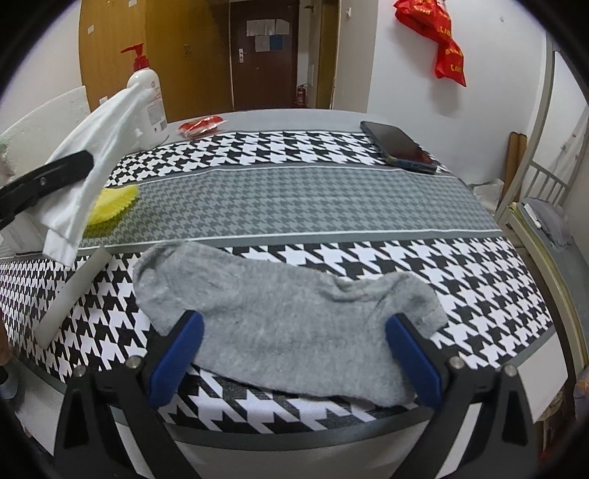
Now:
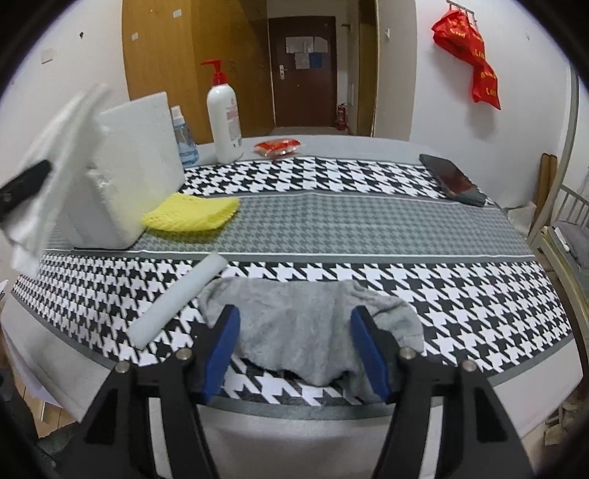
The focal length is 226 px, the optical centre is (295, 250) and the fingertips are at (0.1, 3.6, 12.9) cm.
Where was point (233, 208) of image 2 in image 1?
[131, 196]
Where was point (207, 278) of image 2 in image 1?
[92, 273]
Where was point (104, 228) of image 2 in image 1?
[29, 232]
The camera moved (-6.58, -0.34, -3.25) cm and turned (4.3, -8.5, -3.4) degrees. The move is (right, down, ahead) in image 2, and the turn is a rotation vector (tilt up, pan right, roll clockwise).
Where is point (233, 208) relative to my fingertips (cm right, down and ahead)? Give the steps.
Same point in image 1: (131, 196)
Lens distortion: too large to triangulate
Depth by eye ~ 23.6 cm
Right of the camera ~ -6.7 cm
Down from the camera ~ -4.6 cm
From the fingertips = (right, down, depth) - fingertips = (-6.7, -4.6, 23.6) - (0.1, 3.6, 12.9) = (-6.8, -8.2, 10.7) cm
Between the fingers? no
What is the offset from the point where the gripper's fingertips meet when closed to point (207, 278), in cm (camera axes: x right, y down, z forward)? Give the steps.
Same point in image 1: (92, 273)
Lens distortion: too large to triangulate
Depth by eye ~ 17.2 cm
Right of the camera ~ -7.1 cm
Down from the camera ~ 2.2 cm
From the fingertips = (right, down, depth) - fingertips = (-7.1, 2.2, 17.2) - (0.1, 3.6, 12.9) = (-7.2, -1.4, 4.3) cm
Between the fingers? no
